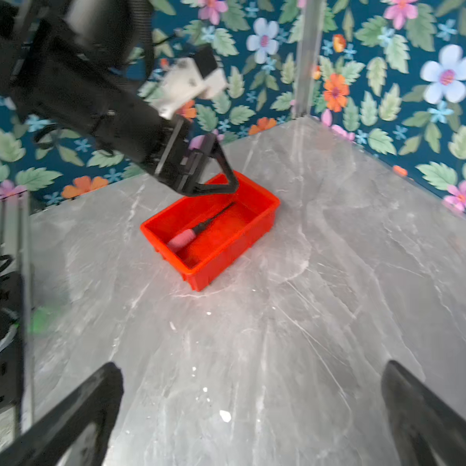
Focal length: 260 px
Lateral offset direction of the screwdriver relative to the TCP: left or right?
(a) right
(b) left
(b)
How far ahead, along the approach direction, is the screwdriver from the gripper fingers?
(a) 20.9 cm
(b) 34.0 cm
(b)
